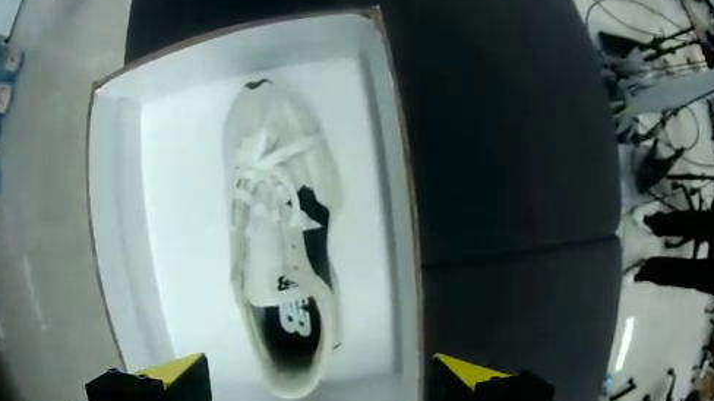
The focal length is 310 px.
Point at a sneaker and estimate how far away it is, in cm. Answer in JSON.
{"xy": [284, 185], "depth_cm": 24.1}
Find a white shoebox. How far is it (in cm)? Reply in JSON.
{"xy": [161, 224], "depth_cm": 33.4}
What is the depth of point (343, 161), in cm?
31.5
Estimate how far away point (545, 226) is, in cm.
31.1
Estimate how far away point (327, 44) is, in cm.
26.2
